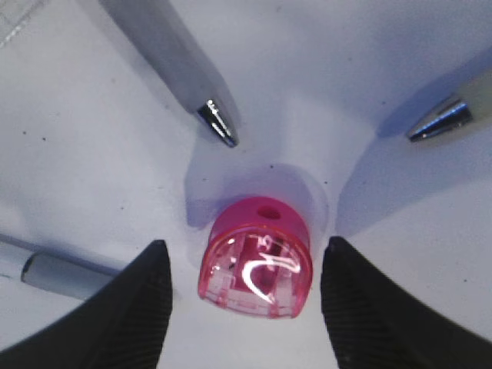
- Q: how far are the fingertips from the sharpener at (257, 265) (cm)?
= 0.7
